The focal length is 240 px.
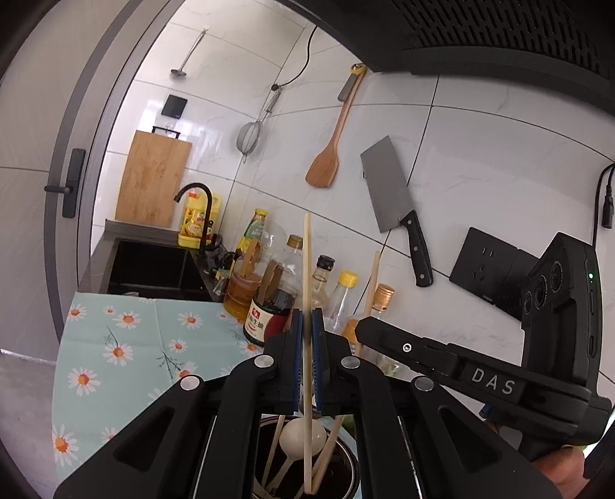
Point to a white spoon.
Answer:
(298,432)

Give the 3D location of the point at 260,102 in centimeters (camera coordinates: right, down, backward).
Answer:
(-21.7, -68.9, -88.4)

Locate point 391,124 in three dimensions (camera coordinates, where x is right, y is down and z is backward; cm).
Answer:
(17.4, -27.8, -42.2)

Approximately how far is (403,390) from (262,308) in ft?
1.482

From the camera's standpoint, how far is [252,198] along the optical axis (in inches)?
32.63

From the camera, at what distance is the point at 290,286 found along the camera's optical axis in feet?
1.615

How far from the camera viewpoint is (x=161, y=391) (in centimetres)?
28.1

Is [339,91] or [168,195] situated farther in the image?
[168,195]

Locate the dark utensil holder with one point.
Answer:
(348, 470)

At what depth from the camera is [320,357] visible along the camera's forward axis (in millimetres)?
84

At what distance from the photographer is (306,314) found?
12.3 cm

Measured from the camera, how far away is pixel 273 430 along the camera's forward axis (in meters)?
0.170

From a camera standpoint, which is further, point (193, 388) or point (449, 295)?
point (449, 295)

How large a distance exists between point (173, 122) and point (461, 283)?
1.039 m

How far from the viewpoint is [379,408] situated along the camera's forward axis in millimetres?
57

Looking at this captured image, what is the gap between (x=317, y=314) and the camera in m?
0.117

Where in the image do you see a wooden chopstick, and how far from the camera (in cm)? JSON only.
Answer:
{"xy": [306, 276], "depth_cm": 13.9}

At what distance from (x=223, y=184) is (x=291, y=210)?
504 mm

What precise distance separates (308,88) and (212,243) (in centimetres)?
69.5

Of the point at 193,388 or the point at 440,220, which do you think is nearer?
the point at 193,388
